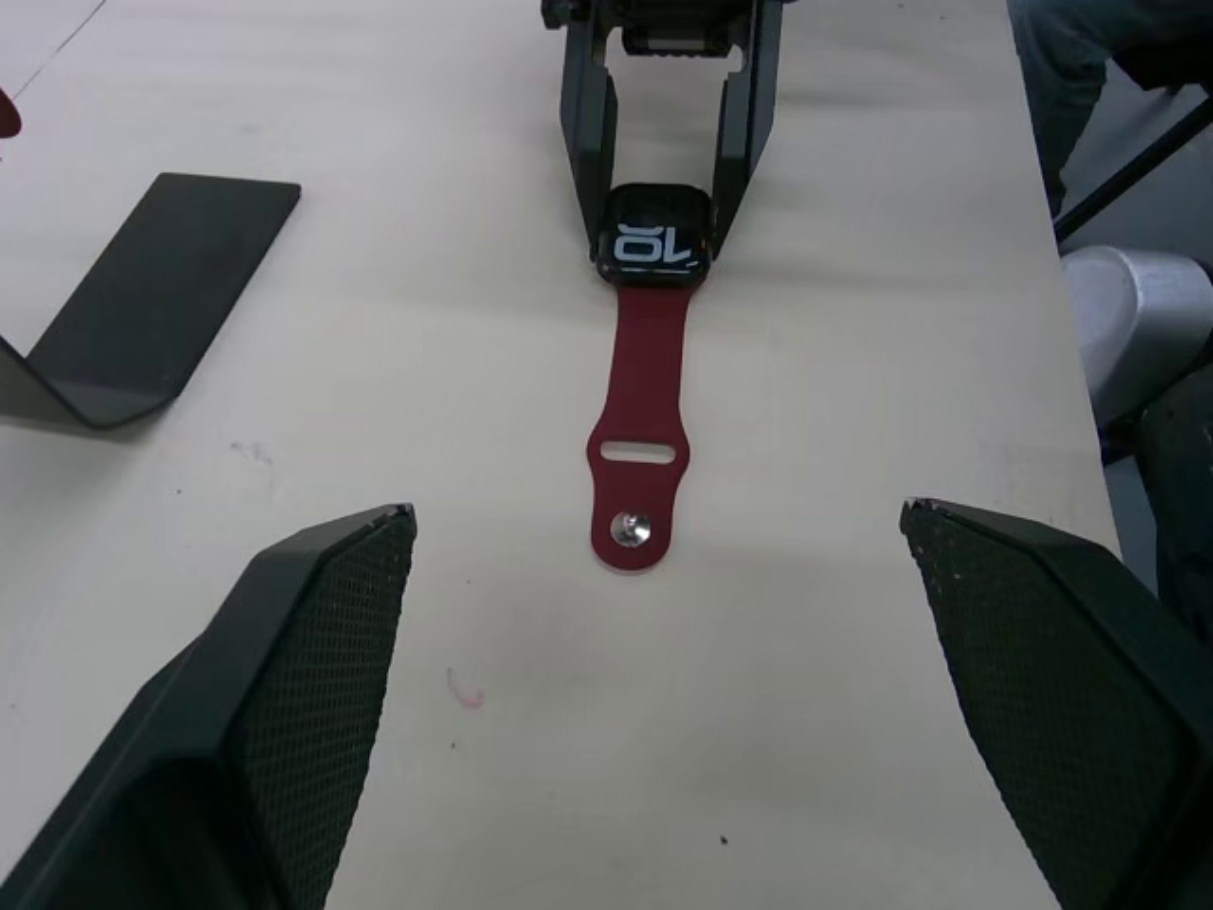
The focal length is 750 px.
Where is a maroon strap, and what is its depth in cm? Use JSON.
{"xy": [641, 412], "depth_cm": 22.1}
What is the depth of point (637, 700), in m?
0.174
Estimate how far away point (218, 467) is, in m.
0.217
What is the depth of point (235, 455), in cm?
21.9
